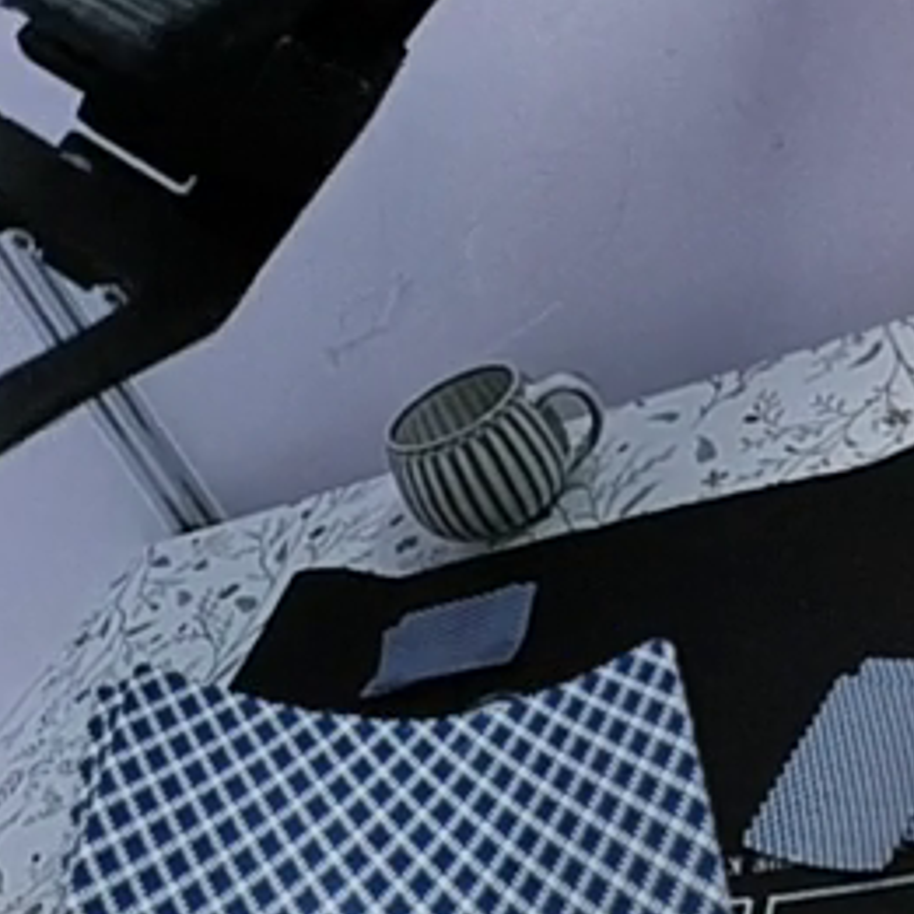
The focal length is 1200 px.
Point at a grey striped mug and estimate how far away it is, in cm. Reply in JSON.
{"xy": [485, 446], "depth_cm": 65.7}
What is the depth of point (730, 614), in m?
0.510
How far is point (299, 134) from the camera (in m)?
0.192
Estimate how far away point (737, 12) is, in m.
0.660
